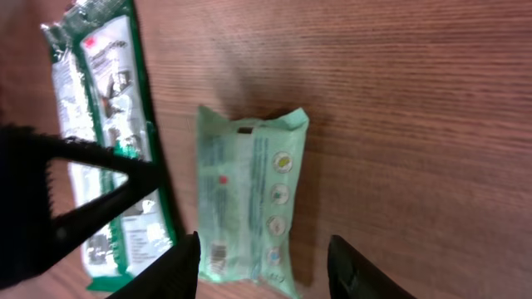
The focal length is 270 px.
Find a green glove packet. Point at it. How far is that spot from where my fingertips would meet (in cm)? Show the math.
Where the fingertips would meet: pixel (262, 247), depth: about 9.5 cm
Green glove packet: pixel (250, 149), depth: about 16.3 cm
Forward = object depth - fingertip depth = 16.3 - 9.5 = 6.8 cm
Right of the fingertips: about -0.7 cm
Down from the fingertips: about -3.5 cm
Straight-line distance = sqrt(forward^2 + right^2 + down^2) = sqrt(6.8^2 + (-0.7)^2 + (-3.5)^2) = 7.7 cm
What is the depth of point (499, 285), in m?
0.137
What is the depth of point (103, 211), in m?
0.147
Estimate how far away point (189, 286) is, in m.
0.085
